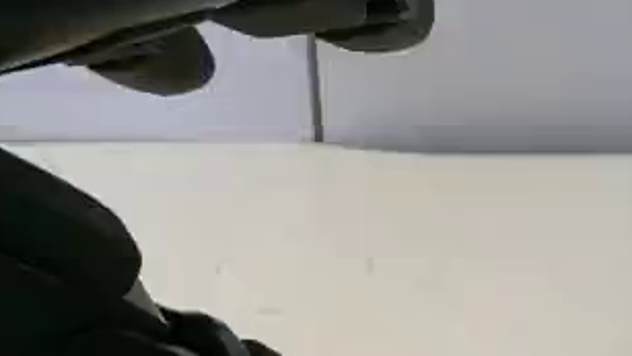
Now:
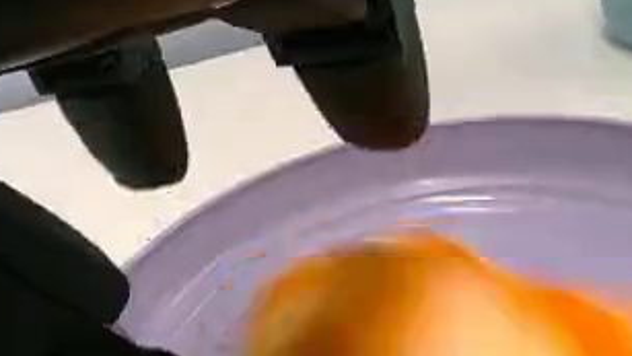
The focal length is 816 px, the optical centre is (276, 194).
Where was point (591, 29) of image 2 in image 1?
out of view
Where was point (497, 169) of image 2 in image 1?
out of view
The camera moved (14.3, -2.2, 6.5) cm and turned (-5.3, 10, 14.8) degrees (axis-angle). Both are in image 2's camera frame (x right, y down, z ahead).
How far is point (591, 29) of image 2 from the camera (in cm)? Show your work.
In image 1: out of view, so can't triangulate
Estimated depth ≈ 37.6 cm
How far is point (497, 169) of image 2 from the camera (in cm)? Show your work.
In image 1: out of view, so can't triangulate
Estimated depth ≈ 26.4 cm
